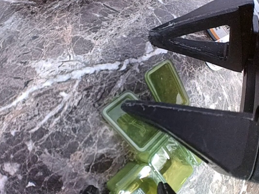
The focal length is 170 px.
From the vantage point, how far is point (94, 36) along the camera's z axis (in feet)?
0.398

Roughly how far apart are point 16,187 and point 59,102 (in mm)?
63

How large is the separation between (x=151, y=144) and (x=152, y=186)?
0.090 ft

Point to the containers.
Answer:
(129,127)

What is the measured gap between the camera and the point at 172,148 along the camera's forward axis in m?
0.111

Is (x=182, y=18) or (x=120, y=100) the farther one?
(x=120, y=100)

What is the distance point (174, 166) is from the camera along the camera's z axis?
108 millimetres

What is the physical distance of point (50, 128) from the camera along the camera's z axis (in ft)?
0.310

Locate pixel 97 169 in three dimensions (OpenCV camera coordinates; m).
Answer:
(-0.021, 0.048, 0.103)

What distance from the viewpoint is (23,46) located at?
0.095 m

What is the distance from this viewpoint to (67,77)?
106 millimetres

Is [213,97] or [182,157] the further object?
[213,97]

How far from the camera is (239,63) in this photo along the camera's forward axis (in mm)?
107

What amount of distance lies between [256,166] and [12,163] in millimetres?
122

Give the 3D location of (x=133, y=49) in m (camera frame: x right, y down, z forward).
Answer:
(0.003, -0.039, 0.135)

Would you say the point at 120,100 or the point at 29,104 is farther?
the point at 120,100

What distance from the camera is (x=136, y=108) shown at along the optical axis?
0.302 ft

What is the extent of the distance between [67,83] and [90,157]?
0.051m
